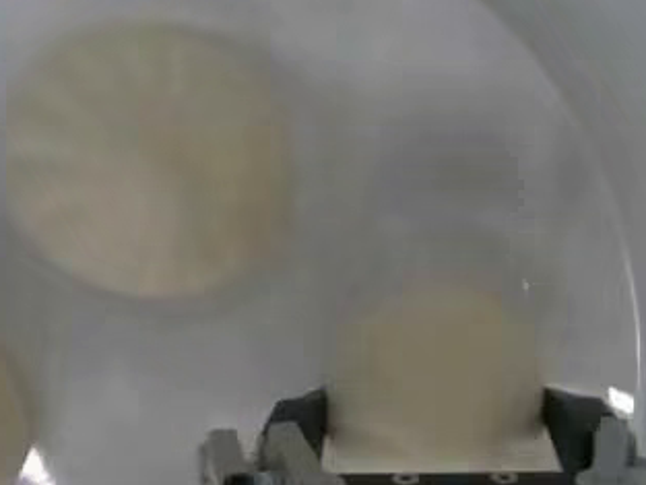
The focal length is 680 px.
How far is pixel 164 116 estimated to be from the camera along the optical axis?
0.716 ft

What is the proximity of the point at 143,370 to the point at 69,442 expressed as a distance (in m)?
0.031

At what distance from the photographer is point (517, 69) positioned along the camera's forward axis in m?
0.222

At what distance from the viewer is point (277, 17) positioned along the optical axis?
0.217 meters

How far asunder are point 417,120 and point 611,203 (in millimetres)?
75

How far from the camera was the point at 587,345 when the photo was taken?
23.4 centimetres

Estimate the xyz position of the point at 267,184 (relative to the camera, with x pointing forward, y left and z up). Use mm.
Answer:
(225, 17, 19)

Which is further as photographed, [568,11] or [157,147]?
[568,11]

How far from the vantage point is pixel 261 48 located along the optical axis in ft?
0.718

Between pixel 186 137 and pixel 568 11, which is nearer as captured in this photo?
pixel 186 137

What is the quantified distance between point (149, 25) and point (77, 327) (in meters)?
0.094

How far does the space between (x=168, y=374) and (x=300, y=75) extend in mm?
104

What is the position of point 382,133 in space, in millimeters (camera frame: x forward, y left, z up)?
(226, -20, 36)

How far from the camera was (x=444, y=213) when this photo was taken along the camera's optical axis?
23.1 centimetres

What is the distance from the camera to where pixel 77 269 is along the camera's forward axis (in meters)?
0.218

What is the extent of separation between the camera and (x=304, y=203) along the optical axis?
0.743 ft

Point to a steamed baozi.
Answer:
[436,362]
